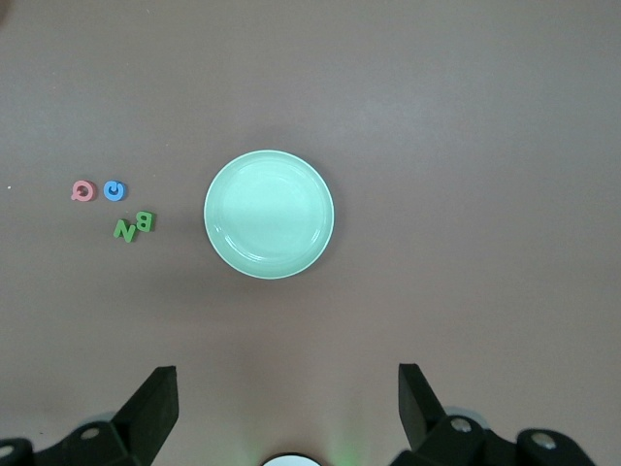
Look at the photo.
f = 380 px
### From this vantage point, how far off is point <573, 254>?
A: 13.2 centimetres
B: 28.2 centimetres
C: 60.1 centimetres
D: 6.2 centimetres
C

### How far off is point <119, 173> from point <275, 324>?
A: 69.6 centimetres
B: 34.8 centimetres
B

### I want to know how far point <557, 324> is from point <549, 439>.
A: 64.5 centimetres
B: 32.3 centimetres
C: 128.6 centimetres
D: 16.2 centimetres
A

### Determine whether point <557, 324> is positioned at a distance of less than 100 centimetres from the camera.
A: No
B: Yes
B

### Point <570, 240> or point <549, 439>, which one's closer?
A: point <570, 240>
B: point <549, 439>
B

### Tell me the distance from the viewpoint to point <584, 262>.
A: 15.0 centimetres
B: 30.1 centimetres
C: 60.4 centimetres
C

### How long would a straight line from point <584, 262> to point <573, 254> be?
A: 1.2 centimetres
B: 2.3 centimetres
B

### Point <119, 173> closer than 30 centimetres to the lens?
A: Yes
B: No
B

